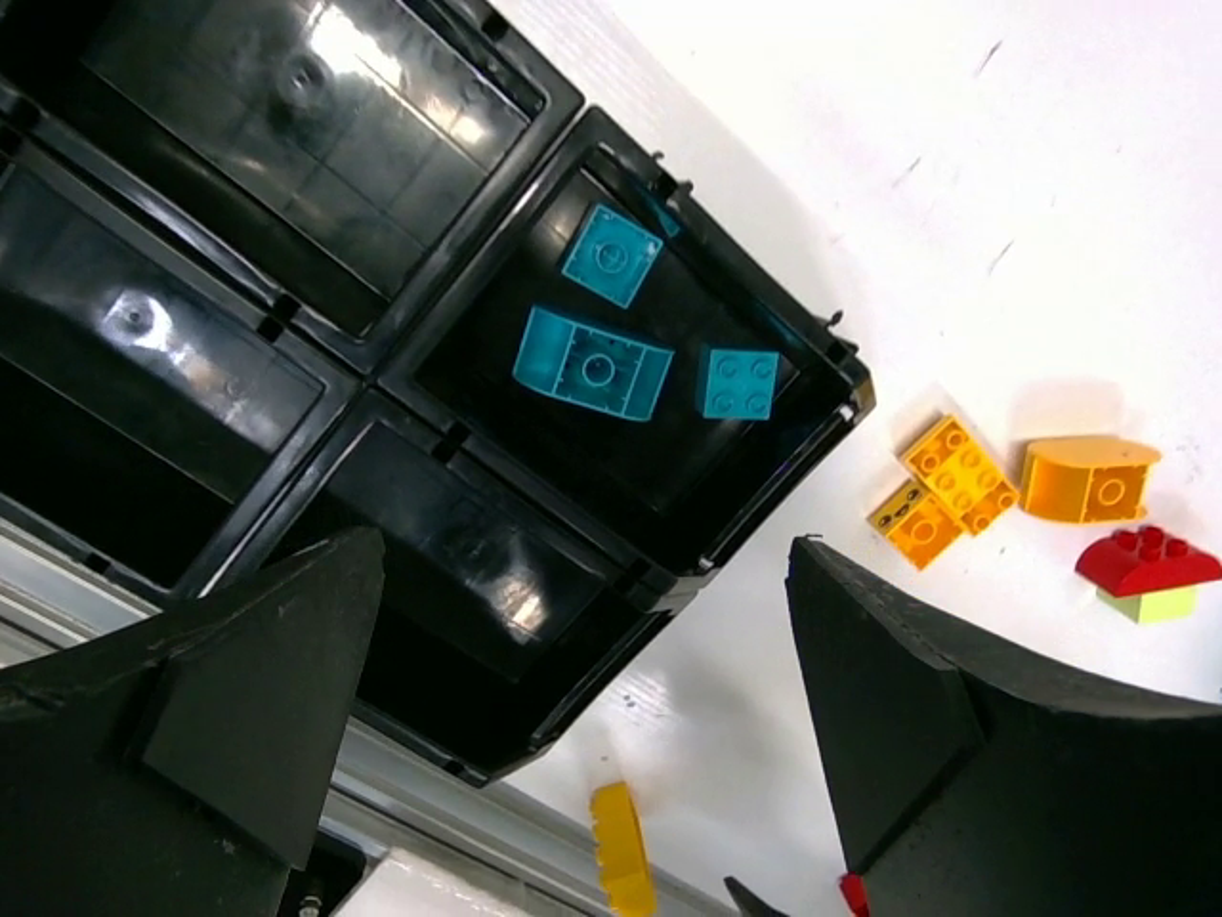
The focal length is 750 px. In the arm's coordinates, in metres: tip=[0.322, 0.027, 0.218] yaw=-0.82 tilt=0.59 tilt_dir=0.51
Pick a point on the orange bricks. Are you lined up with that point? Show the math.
Orange bricks: at (946, 488)
Going straight down, the gripper lands at: (534, 381)
Error right in the picture ≈ 0.205 m
Error up in the picture ≈ -0.063 m
Picture right, in the arm's axes = (cos(yaw), sin(yaw)) = (cos(-0.82), sin(-0.82)) = (0.682, -0.731)
Picture up, in the arm's axes = (-sin(yaw), cos(yaw)) = (0.731, 0.682)
Move = error right × picture right + error up × picture up = 0.205 × (0.682, -0.731) + (-0.063) × (0.731, 0.682) = (0.094, -0.193) m
Target = tip + move = (0.322, 0.027) + (0.094, -0.193) = (0.416, -0.166) m
Length of the move = √(0.094² + (-0.193)²) = 0.215 m
Lined up (within 0.02 m)? 0.215 ≥ 0.02, so no
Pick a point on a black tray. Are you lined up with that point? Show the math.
Black tray: at (230, 115)
Going straight down, the gripper lands at: (534, 381)
Error right in the picture ≈ -0.115 m
Error up in the picture ≈ 0.102 m
Picture right, in the arm's axes = (cos(yaw), sin(yaw)) = (cos(-0.82), sin(-0.82)) = (0.682, -0.731)
Picture up, in the arm's axes = (-sin(yaw), cos(yaw)) = (0.731, 0.682)
Move = error right × picture right + error up × picture up = -0.115 × (0.682, -0.731) + 0.102 × (0.731, 0.682) = (-0.004, 0.154) m
Target = tip + move = (0.322, 0.027) + (-0.004, 0.154) = (0.318, 0.181) m
Length of the move = √((-0.004)² + 0.154²) = 0.154 m
Lined up (within 0.02 m)? 0.154 ≥ 0.02, so no
